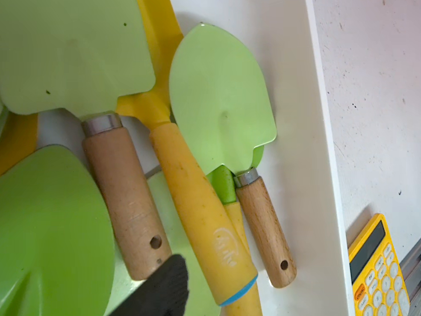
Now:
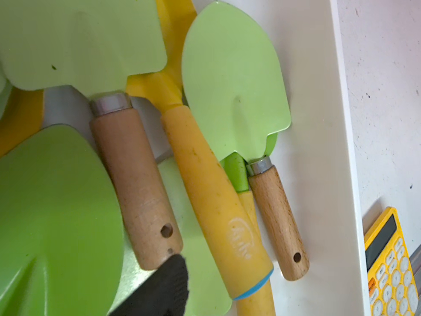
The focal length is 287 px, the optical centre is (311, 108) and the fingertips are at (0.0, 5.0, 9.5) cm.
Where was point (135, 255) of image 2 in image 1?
[125, 266]
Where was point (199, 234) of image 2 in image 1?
[186, 245]
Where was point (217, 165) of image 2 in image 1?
[203, 178]
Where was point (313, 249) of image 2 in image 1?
[300, 256]
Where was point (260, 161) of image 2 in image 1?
[247, 173]
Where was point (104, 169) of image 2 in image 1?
[95, 185]
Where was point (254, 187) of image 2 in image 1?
[241, 199]
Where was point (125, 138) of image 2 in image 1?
[115, 156]
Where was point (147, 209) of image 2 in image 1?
[136, 222]
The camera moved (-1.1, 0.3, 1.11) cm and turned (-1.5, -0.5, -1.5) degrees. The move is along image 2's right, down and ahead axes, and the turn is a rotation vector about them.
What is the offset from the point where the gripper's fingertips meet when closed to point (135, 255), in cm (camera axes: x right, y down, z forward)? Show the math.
Match in image 1: (125, 266)
Lens distortion: small
With the camera's turn undone = (125, 266) rotated by (1.5, 0.5, 1.5) degrees = (127, 251)
Disparity in x = 127 − 135 = -8 px, too small to triangulate
Depth ≈ 14.9 cm
Right of the camera ≈ -9.2 cm
Down from the camera ≈ 7.1 cm
Offset = (right, down, depth) − fingertips = (-9.2, 7.1, 14.9) − (0.0, 5.0, 9.5) = (-9.2, 2.1, 5.4) cm
Would closing now pinch that exact spot? no
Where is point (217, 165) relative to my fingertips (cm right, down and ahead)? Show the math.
Match in image 1: (203, 178)
Lens distortion: small
With the camera's turn undone = (203, 178) rotated by (1.5, 0.5, 1.5) degrees = (205, 167)
Disparity in x = 205 − 217 = -12 px
Pixels from centre = 205 − 311 = -106 px
Depth = (focal length × move right − pixels from centre × move ahead) / disparity = (287 × (-1.1) − (-106) × 1.11) / (-12) = (-315.7 − (-117.66)) / (-12) = -198.04 / (-12) = 16.5 cm
Right of the camera ≈ -5.4 cm
Down from the camera ≈ 3.1 cm
Offset = (right, down, depth) − fingertips = (-5.4, 3.1, 16.5) − (0.0, 5.0, 9.5) = (-5.4, -1.9, 7.0) cm
Would closing now pinch that exact spot? no
